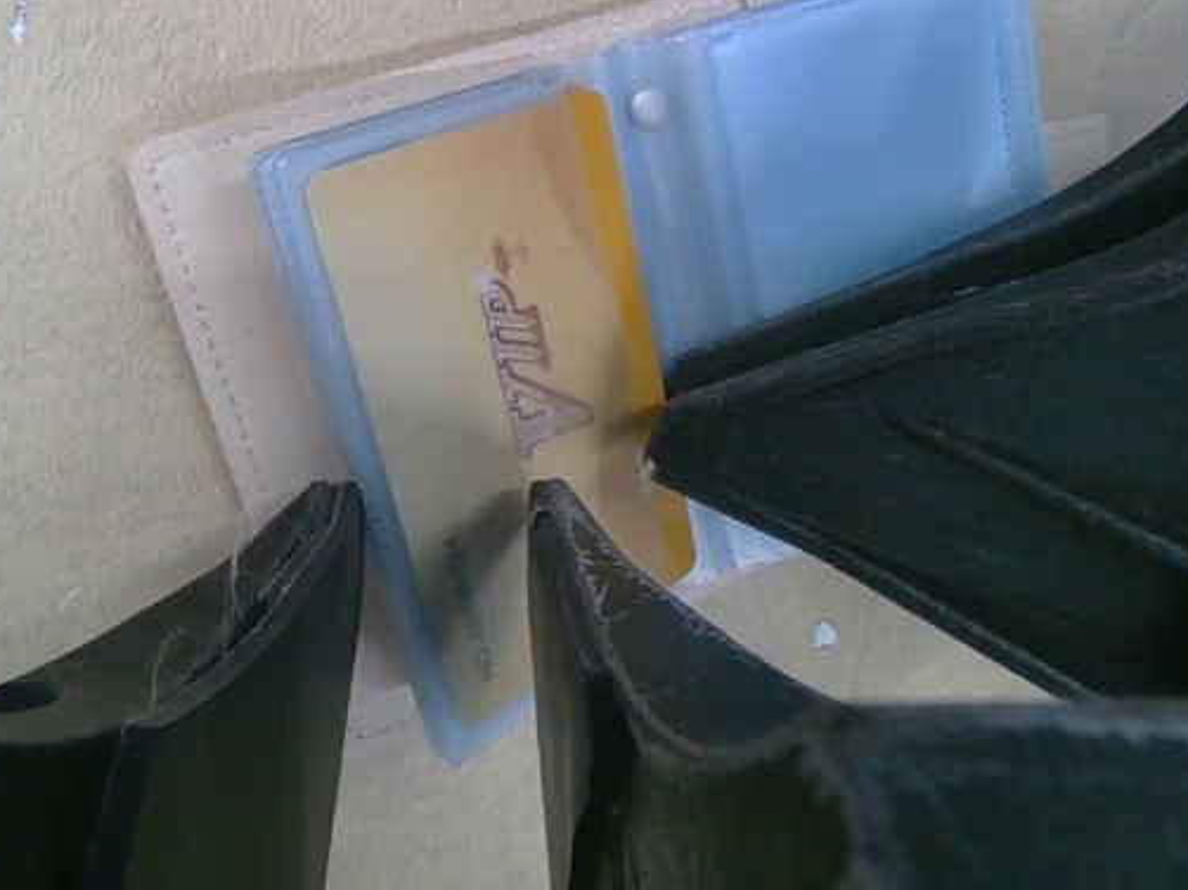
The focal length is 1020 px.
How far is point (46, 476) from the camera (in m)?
0.146
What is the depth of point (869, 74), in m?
0.172
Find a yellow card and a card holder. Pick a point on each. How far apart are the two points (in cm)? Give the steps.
Yellow card: pixel (476, 237), depth ≈ 15.4 cm
Card holder: pixel (817, 121), depth ≈ 17.1 cm
Difference across the image ≈ 6.1 cm
Depth difference = 17.1 - 15.4 = 1.7 cm
Total distance = sqrt(difference across the image^2 + depth difference^2) = sqrt(6.1^2 + 1.7^2) = 6.3 cm
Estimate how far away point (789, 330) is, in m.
0.166
